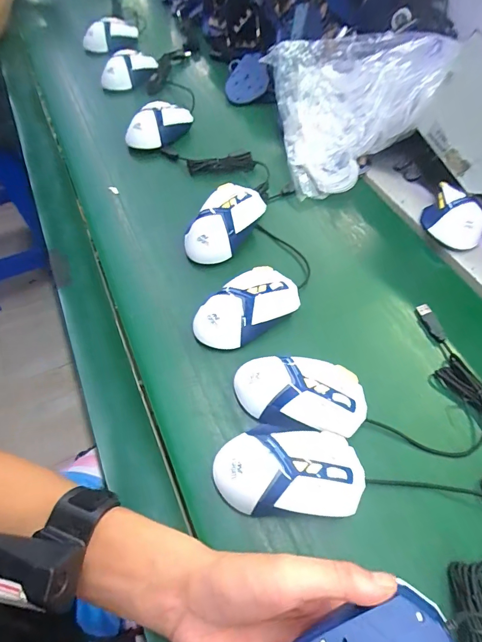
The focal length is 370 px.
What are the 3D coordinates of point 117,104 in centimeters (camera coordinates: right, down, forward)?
(-28.9, -50.8, 86.0)

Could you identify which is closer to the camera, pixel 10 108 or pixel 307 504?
pixel 307 504

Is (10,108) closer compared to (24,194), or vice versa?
(10,108)

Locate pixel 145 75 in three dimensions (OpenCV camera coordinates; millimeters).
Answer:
(-204, -521, 780)

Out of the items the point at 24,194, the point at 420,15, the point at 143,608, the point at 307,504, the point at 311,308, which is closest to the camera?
the point at 143,608

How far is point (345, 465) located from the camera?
12.15 inches

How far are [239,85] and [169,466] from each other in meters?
0.747

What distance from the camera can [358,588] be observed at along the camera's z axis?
20.5 cm

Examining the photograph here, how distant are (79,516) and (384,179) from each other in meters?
0.597

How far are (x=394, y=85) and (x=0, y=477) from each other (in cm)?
67.1

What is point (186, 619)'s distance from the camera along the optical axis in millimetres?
227

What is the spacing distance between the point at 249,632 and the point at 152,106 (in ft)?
2.315

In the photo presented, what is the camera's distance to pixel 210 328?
38.3 cm

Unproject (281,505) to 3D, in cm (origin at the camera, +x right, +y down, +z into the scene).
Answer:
(3.1, 14.2, 28.2)

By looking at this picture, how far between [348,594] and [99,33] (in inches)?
49.49

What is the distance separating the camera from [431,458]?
13.26 inches

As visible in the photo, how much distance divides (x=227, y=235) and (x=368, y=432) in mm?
272

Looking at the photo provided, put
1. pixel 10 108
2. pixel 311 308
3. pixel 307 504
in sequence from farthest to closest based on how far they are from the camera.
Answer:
1. pixel 10 108
2. pixel 311 308
3. pixel 307 504

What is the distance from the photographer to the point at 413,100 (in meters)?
0.522

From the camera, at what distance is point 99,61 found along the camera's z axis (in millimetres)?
1014

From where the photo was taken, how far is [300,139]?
1.956 feet

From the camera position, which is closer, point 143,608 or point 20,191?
point 143,608

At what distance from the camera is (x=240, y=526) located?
0.304m
